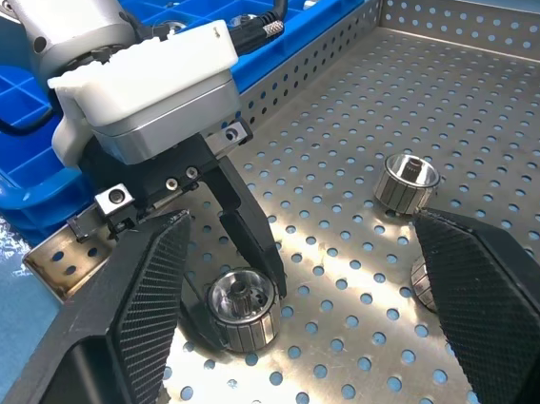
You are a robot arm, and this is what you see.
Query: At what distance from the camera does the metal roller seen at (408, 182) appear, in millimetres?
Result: 236
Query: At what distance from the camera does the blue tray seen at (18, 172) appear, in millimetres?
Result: 250
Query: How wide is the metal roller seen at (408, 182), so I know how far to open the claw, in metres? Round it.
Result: 0.03
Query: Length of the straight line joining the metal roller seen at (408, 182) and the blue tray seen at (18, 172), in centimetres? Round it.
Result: 25
